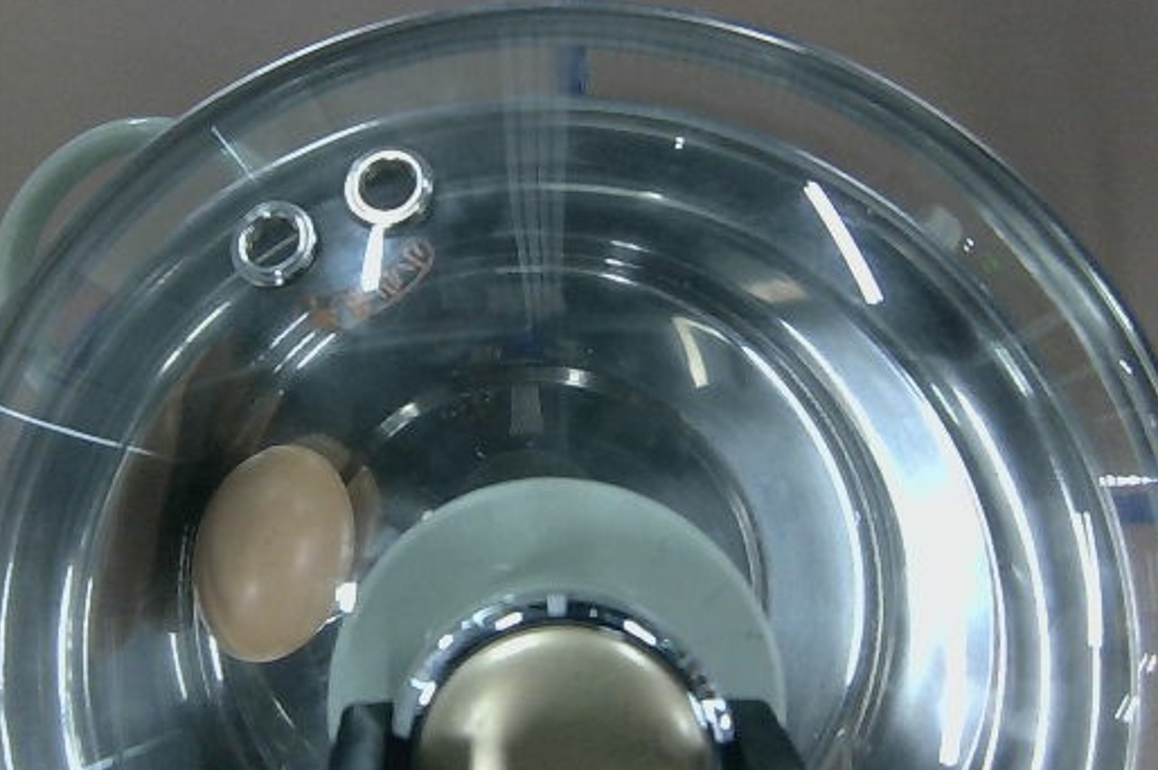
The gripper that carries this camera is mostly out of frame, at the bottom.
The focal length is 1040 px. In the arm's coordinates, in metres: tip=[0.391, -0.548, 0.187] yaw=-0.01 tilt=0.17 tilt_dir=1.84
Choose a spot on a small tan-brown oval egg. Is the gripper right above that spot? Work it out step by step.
Small tan-brown oval egg: at (278, 527)
Spot straight below the gripper: (554, 767)
Gap right in the picture ≈ -0.068 m
Gap up in the picture ≈ 0.030 m
Picture right, in the arm's axes = (cos(yaw), sin(yaw)) = (cos(-0.01), sin(-0.01)) = (1.000, -0.010)
Picture up, in the arm's axes = (-sin(yaw), cos(yaw)) = (0.010, 1.000)
Move = gap right · picture right + gap up · picture up = -0.068 · (1.000, -0.010) + 0.030 · (0.010, 1.000) = (-0.068, 0.031) m
Target = tip + move = (0.391, -0.548) + (-0.068, 0.031) = (0.323, -0.517) m
Length of the move = √((-0.068)² + 0.031²) = 0.075 m
Lined up (within 0.02 m)? 0.075 ≥ 0.02, so no
